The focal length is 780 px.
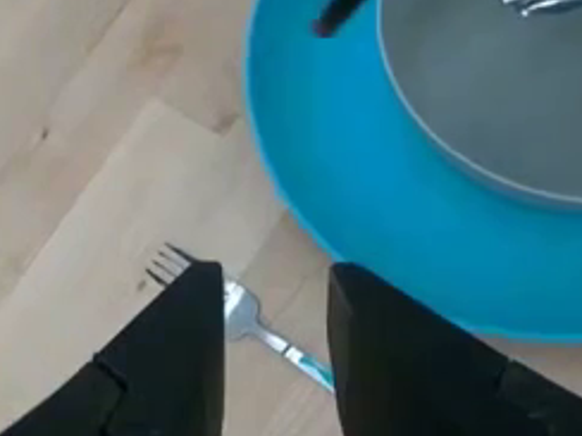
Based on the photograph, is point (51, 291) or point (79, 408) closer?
point (79, 408)

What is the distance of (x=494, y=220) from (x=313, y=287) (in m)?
0.083

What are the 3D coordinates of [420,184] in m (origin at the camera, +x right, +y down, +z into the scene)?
(0.056, -0.015, 0.346)

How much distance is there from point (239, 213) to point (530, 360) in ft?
0.460

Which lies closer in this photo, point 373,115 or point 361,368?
point 361,368

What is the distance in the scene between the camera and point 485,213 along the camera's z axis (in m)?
0.339

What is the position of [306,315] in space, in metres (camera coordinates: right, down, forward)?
(0.006, 0.043, 0.348)

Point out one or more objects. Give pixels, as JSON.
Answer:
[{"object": "silver fork", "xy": [239, 308]}]

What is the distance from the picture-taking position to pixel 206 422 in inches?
3.21

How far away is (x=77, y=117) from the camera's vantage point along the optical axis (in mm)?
395

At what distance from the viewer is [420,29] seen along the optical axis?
1.144ft

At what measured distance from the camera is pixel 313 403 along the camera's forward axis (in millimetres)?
337

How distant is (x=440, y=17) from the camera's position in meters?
0.356

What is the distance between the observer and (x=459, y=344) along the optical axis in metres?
0.082

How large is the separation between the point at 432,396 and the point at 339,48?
1.021 ft

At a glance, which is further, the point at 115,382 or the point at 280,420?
the point at 280,420

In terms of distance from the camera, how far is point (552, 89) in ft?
1.143

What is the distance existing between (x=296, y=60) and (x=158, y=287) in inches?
4.91
